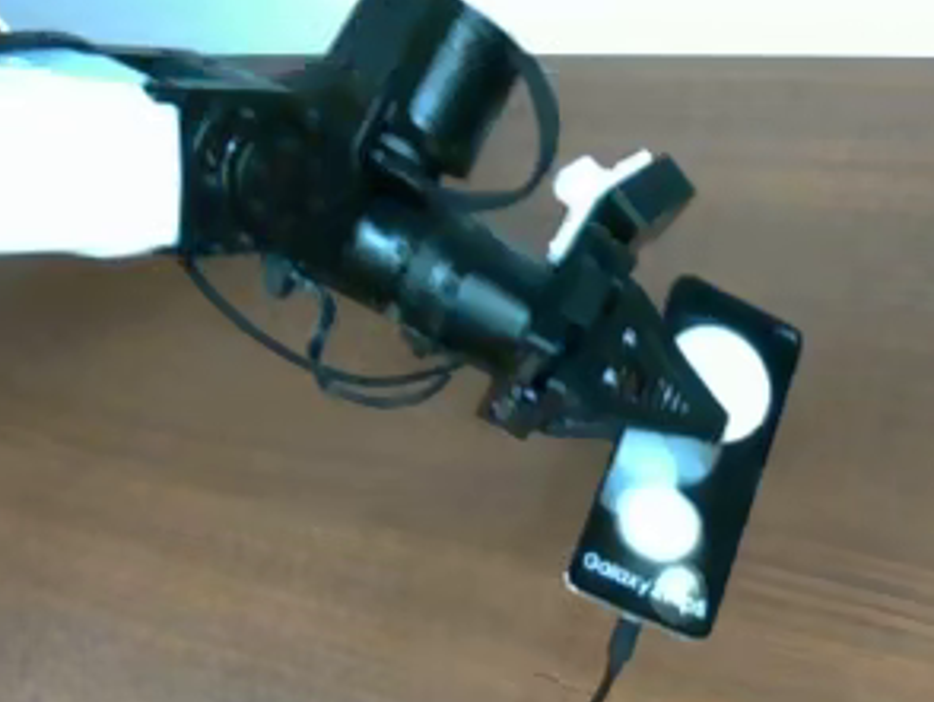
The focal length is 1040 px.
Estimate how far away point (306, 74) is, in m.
0.400
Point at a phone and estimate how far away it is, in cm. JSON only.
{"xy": [668, 509], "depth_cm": 46.1}
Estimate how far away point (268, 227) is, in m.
0.367
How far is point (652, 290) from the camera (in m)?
0.648
